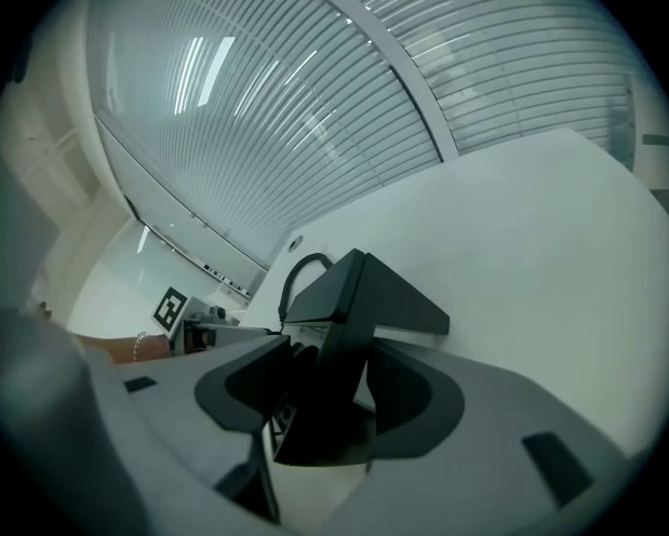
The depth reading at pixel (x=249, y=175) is 46.4 cm.
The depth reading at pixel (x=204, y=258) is 139.4 cm.
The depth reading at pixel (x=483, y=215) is 15.2 cm.
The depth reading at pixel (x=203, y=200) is 64.4 cm.
